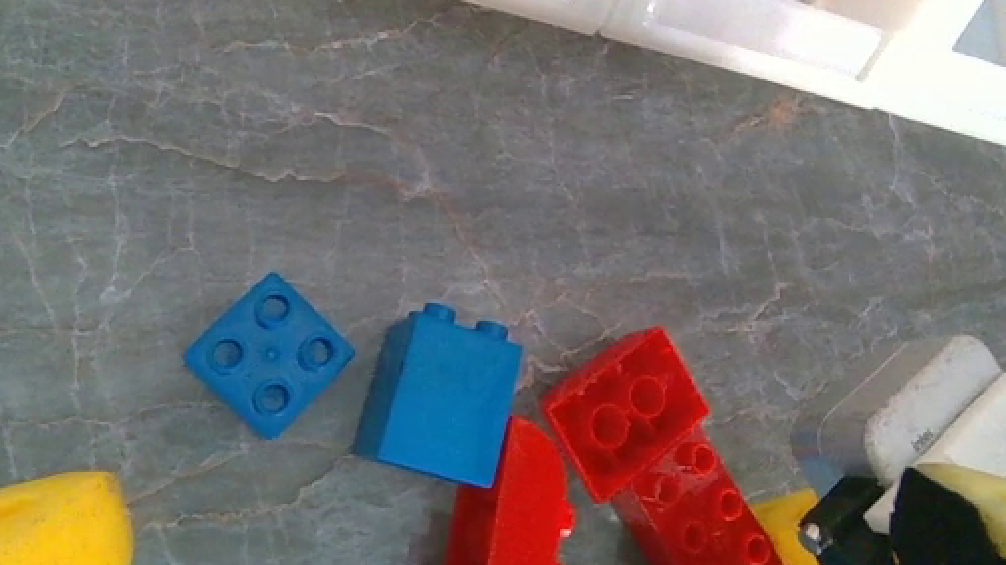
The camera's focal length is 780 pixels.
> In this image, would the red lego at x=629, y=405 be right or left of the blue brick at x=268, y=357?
right
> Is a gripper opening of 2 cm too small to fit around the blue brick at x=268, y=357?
yes
